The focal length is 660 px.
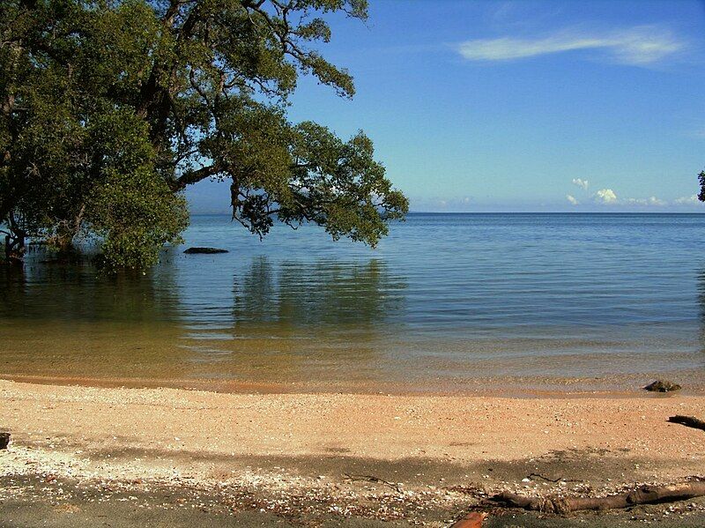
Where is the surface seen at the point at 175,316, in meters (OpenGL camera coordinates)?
(-5.08, -1.50, -19.05)

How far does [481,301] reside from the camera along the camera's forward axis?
2147cm

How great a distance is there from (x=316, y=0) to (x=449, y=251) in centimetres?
3212

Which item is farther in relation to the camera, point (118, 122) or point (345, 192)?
point (345, 192)

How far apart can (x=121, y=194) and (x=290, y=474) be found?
33.2ft

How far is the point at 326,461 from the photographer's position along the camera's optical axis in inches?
265

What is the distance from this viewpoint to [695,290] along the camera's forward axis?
2467 centimetres

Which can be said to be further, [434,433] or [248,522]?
[434,433]

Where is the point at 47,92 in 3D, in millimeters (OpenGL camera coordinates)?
(-7190, 4046, -15594)

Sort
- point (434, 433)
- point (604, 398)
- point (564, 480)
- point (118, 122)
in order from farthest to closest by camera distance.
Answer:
point (118, 122) → point (604, 398) → point (434, 433) → point (564, 480)

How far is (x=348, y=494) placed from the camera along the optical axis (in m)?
5.87

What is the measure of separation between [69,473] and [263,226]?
1861cm

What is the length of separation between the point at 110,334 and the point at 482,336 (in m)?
8.95

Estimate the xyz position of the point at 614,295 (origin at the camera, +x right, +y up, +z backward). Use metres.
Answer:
(9.06, -1.10, -22.89)

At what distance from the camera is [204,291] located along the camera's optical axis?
2552 centimetres

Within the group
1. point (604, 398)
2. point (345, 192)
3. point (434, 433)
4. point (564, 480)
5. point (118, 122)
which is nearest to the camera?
point (564, 480)

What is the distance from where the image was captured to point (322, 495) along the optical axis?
581 centimetres

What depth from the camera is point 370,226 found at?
23.5m

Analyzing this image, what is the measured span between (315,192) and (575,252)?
98.0 feet

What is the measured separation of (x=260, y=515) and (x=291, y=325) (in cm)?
1210

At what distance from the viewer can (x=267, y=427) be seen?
8016mm

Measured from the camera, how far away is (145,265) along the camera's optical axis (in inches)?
612

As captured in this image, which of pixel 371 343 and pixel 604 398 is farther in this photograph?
pixel 371 343
